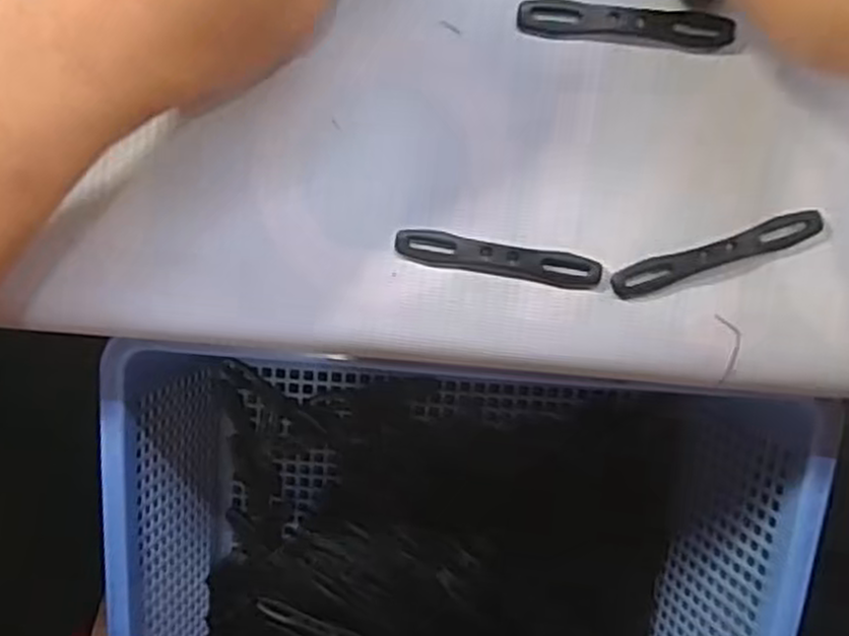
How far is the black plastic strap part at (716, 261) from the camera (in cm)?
26.1
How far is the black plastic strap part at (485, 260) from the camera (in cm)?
26.6
